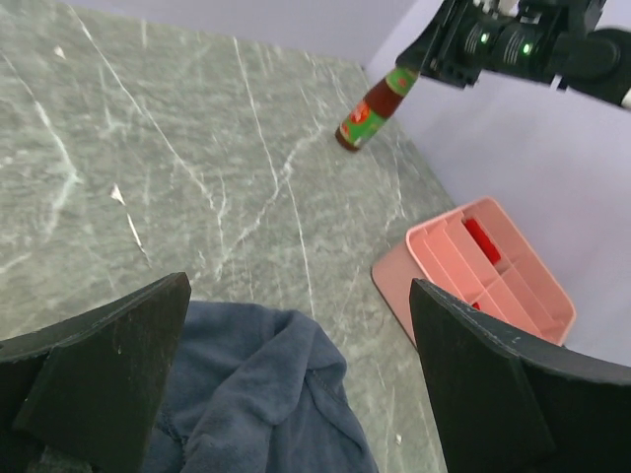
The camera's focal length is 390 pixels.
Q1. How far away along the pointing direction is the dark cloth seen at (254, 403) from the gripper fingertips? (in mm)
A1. 11 mm forward.

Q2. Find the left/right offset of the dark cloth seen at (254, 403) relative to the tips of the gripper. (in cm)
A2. 4.1 cm left, approximately.

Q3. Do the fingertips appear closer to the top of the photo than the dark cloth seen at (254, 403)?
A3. Yes.

